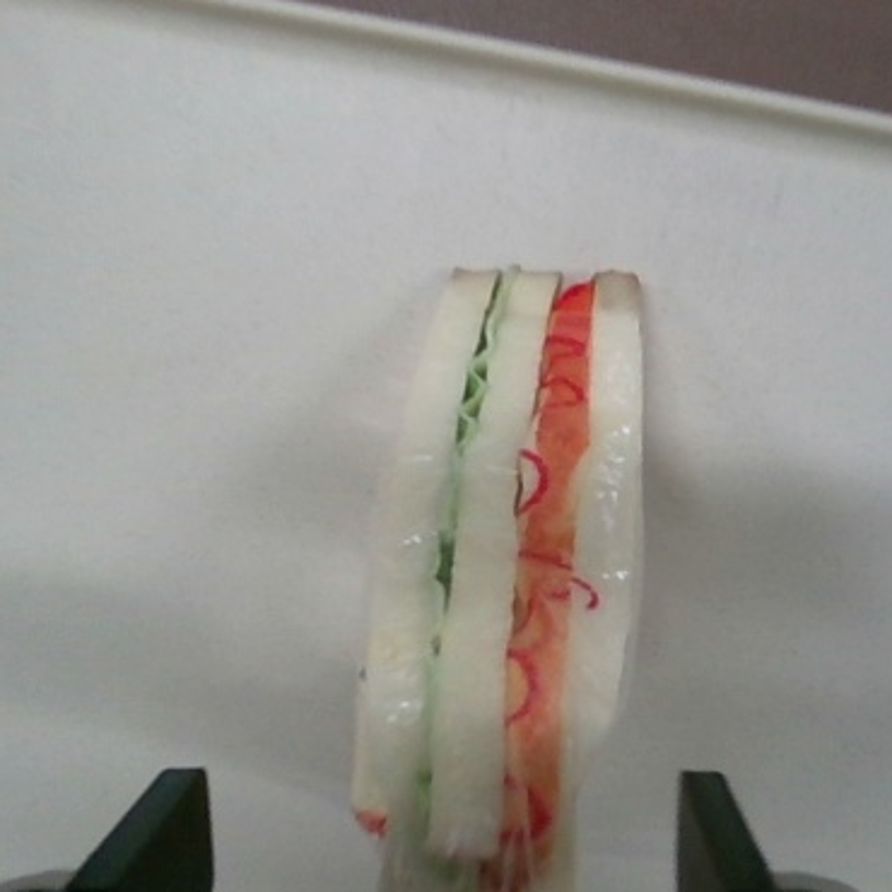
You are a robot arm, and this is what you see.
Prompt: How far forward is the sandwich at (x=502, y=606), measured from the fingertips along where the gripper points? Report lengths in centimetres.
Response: Something like 1.2 centimetres.

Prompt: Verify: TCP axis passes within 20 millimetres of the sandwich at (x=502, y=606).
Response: No

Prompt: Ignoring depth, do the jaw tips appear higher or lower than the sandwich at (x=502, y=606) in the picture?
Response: In the picture, the jaw tips appear lower than the sandwich at (x=502, y=606).

